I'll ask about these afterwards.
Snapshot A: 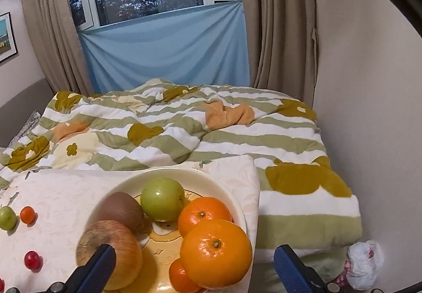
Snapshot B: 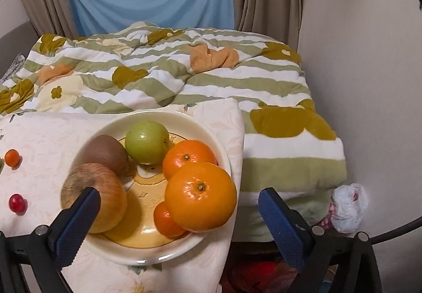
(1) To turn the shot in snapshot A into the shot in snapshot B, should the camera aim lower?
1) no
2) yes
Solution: 2
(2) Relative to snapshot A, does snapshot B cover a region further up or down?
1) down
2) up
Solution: 1
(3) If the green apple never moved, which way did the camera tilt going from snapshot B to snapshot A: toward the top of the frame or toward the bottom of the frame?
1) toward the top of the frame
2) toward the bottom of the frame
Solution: 1
